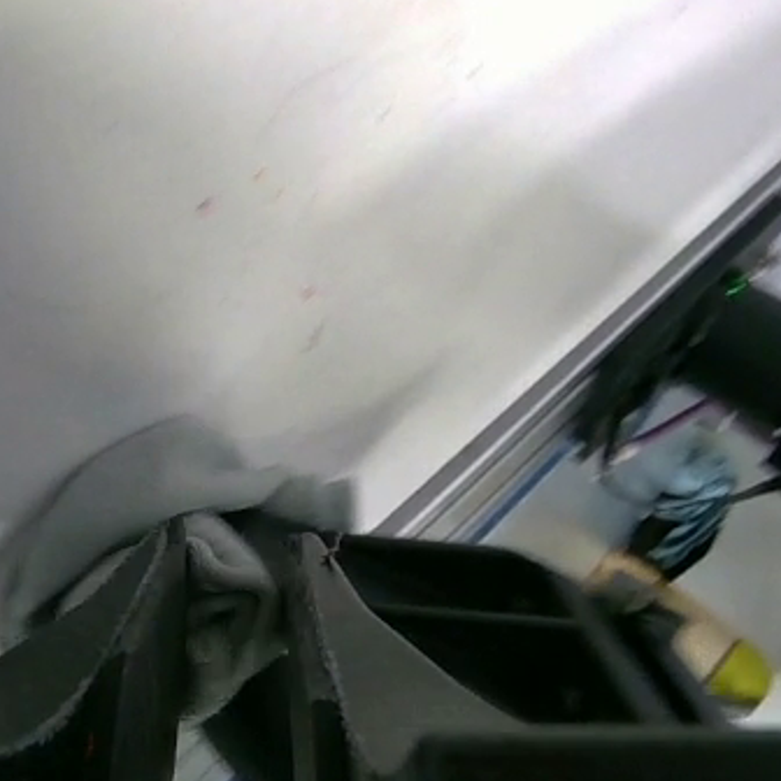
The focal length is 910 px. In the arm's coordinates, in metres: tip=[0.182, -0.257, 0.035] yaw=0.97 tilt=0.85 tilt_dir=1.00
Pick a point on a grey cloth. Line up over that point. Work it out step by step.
Grey cloth: pixel (173, 468)
Where the gripper would land: (127, 462)
Offset right in the image: about 0.008 m
Offset up in the image: about -0.008 m
Image right, in the arm's axes = (cos(yaw), sin(yaw)) = (cos(0.97), sin(0.97)) = (0.565, 0.825)
Image up, in the arm's axes = (-sin(yaw), cos(yaw)) = (-0.825, 0.565)
Move = offset right * image right + offset up * image up = 0.008 * (0.565, 0.825) + (-0.008) * (-0.825, 0.565) = (0.011, 0.002) m
New position = tip + move = (0.182, -0.257) + (0.011, 0.002) = (0.193, -0.255) m
Length of the move = sqrt(0.011^2 + 0.002^2) = 0.011 m
Lined up already (within 0.02 m)? 0.011 < 0.02, so yes
